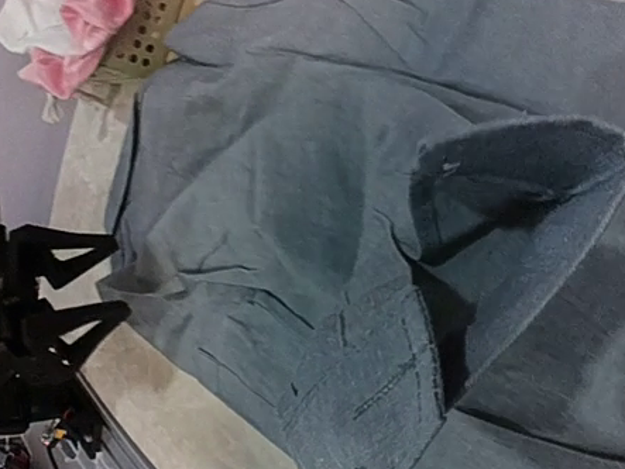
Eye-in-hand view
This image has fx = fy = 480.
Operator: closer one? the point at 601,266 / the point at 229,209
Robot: Looks like the point at 601,266.
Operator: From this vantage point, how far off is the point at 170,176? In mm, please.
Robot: The depth is 384 millimeters.
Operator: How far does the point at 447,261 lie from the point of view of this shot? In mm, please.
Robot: Roughly 241 millimeters.
